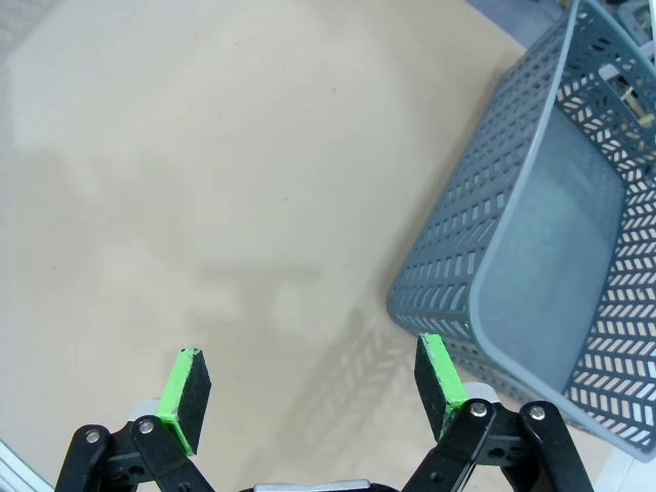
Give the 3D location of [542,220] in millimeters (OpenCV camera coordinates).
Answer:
(191, -29, 295)

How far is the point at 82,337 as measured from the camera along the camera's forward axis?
0.216 m

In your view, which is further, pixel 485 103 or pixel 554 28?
pixel 485 103

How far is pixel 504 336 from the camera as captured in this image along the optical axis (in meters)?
0.275

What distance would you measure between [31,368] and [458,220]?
0.313m

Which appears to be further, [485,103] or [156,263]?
[485,103]

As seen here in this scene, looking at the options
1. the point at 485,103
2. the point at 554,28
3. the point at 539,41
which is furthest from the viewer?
the point at 485,103

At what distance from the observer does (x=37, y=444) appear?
19.5 centimetres

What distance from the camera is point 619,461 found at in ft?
0.976

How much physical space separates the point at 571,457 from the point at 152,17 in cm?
37.8

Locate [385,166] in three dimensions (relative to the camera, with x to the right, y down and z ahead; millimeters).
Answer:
(43, -65, 274)

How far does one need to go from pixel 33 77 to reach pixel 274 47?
219 mm

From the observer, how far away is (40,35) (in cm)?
22.8

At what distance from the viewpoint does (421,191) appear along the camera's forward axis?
0.278 meters

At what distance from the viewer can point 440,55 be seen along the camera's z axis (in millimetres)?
300

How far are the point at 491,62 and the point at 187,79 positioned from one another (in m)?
0.283

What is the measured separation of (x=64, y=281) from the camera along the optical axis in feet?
0.713

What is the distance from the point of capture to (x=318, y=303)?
0.252 metres

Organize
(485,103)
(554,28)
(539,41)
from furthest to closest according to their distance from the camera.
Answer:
(485,103)
(539,41)
(554,28)

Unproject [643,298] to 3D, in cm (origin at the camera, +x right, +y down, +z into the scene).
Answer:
(28.4, 4.1, 24.9)

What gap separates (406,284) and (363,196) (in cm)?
7.2

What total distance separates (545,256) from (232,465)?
305mm
